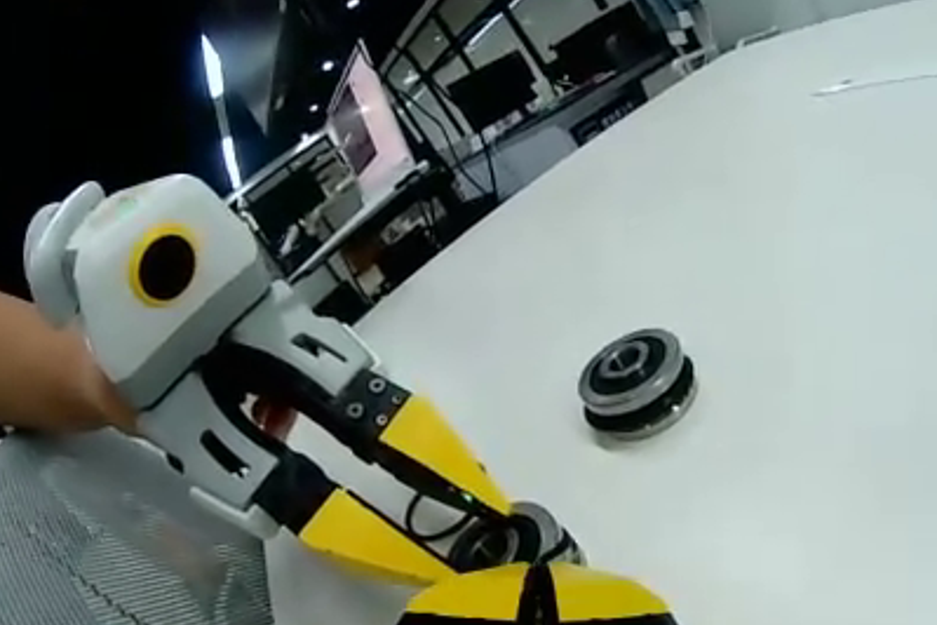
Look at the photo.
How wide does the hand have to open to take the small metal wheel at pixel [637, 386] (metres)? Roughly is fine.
0.04 metres
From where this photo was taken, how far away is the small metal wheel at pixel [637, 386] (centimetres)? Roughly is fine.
17 centimetres
